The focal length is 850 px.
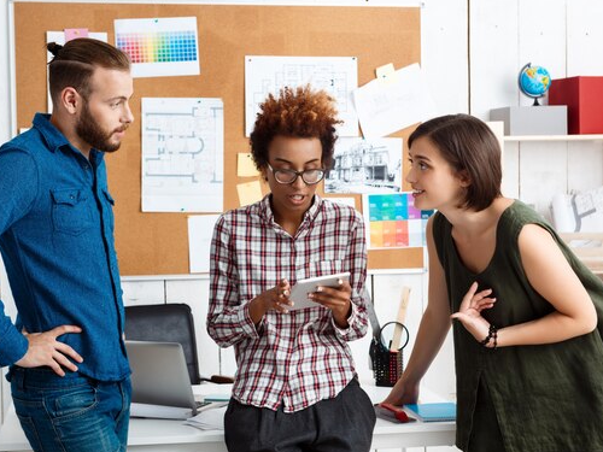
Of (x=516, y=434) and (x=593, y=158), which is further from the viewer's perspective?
(x=593, y=158)

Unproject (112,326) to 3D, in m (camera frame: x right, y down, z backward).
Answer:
(-0.40, 0.21, -1.80)

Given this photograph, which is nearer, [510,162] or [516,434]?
[516,434]

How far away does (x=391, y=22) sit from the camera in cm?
351

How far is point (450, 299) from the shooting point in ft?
7.00

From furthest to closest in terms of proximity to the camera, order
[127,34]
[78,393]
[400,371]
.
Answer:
[127,34]
[400,371]
[78,393]

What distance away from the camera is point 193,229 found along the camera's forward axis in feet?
11.2

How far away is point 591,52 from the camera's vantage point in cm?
367

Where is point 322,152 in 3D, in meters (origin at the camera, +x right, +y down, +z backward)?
(0.05, -0.18, -2.03)

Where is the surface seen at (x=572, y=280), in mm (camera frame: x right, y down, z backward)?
(588, 118, -1852)

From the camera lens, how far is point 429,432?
2.12 m

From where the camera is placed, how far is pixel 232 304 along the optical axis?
204 cm

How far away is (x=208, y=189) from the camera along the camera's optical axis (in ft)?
11.2

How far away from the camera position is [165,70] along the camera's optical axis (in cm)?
337

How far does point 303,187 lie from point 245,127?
4.95 ft

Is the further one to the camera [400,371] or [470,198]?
[400,371]

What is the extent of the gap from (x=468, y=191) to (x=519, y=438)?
1.85 feet

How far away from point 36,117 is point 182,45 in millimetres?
1689

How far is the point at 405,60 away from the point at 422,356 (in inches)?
66.5

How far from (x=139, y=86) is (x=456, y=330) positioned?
184 centimetres

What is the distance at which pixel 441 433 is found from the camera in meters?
2.12

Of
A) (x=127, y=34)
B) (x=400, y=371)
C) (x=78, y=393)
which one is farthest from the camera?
(x=127, y=34)

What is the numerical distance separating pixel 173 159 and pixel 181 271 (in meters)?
0.45
